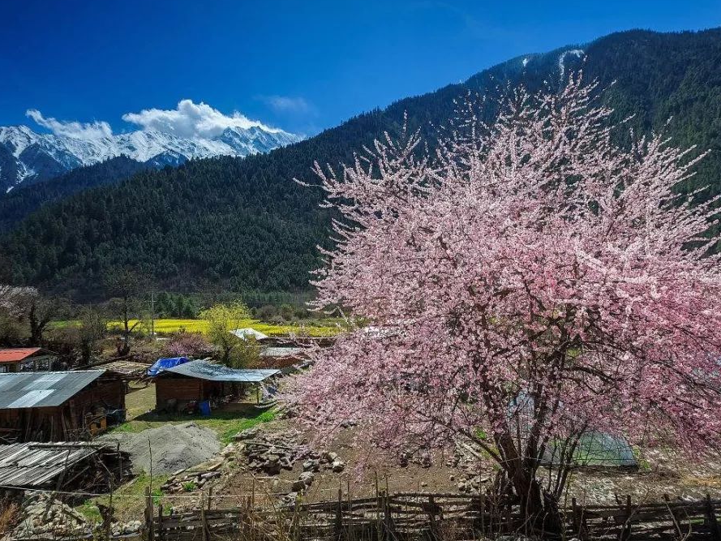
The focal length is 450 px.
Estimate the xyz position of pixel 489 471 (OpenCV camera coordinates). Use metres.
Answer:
(3.66, 5.68, 12.66)

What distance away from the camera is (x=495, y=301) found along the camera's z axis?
5.87 meters

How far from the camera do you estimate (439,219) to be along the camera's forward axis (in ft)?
21.3

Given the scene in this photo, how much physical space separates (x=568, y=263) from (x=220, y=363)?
37.5 metres

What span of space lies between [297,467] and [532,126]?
12.6 metres

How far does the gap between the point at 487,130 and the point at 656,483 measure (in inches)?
450

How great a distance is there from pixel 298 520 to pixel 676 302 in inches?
196

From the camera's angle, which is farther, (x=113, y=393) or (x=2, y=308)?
(x=2, y=308)

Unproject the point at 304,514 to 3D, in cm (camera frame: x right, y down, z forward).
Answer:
(-95, 417, 772)

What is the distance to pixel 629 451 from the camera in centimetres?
1415

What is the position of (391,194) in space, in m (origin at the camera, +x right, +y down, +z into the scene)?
(0.55, -1.35, 7.88)

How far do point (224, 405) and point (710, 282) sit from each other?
1171 inches

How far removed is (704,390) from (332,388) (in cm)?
501

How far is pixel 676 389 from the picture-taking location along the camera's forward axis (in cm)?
596

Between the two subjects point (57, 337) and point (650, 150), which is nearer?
point (650, 150)

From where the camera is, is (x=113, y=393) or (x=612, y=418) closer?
(x=612, y=418)

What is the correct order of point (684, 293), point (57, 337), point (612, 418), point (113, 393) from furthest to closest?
point (57, 337), point (113, 393), point (612, 418), point (684, 293)

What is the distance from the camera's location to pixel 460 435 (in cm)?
707

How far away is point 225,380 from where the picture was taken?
2783 centimetres

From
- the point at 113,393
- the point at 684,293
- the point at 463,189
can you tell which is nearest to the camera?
the point at 684,293

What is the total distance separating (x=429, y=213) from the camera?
6.91 metres

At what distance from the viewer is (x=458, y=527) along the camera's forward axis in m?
7.45

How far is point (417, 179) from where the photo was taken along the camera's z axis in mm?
7729
